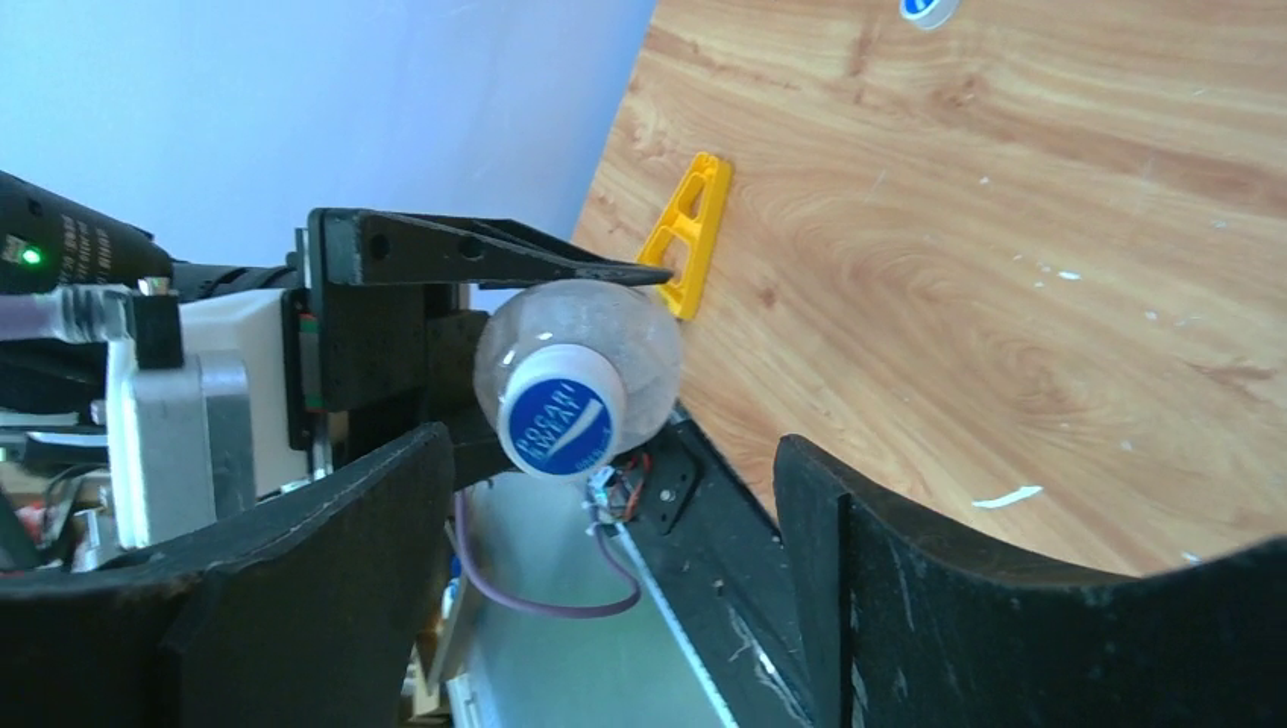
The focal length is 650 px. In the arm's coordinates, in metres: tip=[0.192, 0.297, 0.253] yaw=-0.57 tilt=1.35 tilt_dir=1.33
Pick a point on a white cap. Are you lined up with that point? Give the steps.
White cap: at (560, 417)
Spot straight below the gripper: (620, 440)
Error right in the picture ≈ -0.008 m
Error up in the picture ≈ 0.005 m
Picture right, in the arm's axes = (cos(yaw), sin(yaw)) = (cos(-0.57), sin(-0.57)) = (0.842, -0.540)
Picture up, in the arm's axes = (-sin(yaw), cos(yaw)) = (0.540, 0.842)
Move = error right × picture right + error up × picture up = -0.008 × (0.842, -0.540) + 0.005 × (0.540, 0.842) = (-0.004, 0.009) m
Goal = tip + move = (0.192, 0.297) + (-0.004, 0.009) = (0.188, 0.306) m
Distance to move = √((-0.004)² + 0.009²) = 0.010 m
Lined up (within 0.02 m)? 0.010 < 0.02, so yes
